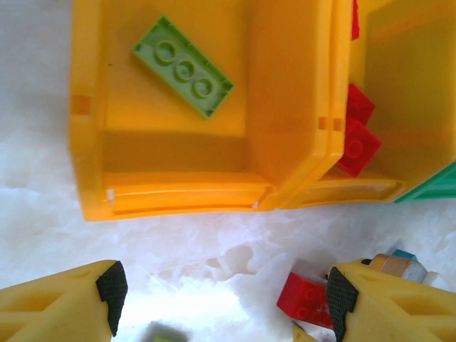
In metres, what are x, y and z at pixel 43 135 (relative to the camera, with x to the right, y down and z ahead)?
(-0.107, -0.023, 0.165)

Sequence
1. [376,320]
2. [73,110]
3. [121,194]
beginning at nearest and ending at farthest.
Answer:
[376,320], [73,110], [121,194]

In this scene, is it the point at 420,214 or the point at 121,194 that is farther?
the point at 420,214

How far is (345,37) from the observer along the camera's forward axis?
146mm

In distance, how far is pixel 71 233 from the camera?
0.17 metres

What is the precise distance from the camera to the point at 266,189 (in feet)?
0.58

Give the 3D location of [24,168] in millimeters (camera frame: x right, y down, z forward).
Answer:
(-117, -3, 163)

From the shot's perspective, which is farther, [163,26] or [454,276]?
[454,276]

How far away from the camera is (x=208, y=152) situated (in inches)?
8.03

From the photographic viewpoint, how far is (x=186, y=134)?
19.7 centimetres

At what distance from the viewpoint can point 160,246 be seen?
0.651 feet

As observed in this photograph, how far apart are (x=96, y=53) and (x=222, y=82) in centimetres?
10.5

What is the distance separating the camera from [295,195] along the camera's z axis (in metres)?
0.18

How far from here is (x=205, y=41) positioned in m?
0.20

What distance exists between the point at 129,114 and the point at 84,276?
0.12m

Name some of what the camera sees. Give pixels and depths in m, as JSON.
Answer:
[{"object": "light green lego", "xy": [184, 65], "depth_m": 0.186}]

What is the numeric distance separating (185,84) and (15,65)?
97mm

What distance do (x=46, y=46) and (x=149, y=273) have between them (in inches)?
6.19
